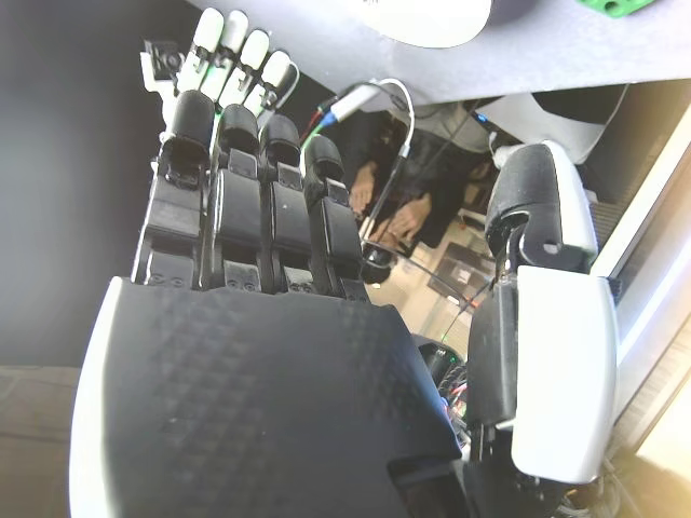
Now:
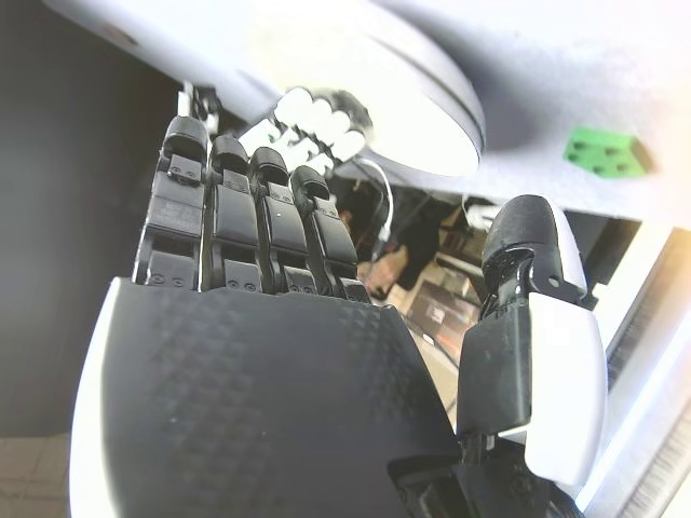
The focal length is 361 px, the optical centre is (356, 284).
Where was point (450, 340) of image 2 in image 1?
[475, 301]
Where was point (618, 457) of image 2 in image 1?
[634, 346]
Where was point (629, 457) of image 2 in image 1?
[646, 345]
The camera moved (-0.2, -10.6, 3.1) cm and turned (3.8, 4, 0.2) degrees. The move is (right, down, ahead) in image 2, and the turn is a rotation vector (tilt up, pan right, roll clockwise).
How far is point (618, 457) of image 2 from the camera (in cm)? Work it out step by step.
Match in image 1: (634, 346)
Lens distortion: too large to triangulate
Depth ≈ 43.3 cm
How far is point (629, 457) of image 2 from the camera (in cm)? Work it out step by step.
Match in image 1: (646, 345)
Lens distortion: too large to triangulate
Depth ≈ 42.4 cm
